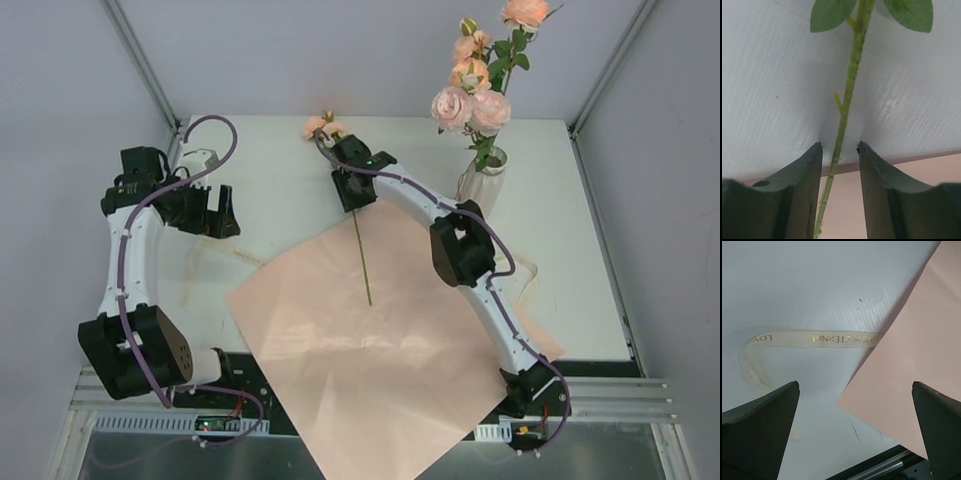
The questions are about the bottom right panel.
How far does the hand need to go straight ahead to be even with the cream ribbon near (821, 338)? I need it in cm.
13.0 centimetres.
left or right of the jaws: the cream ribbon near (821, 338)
Left.
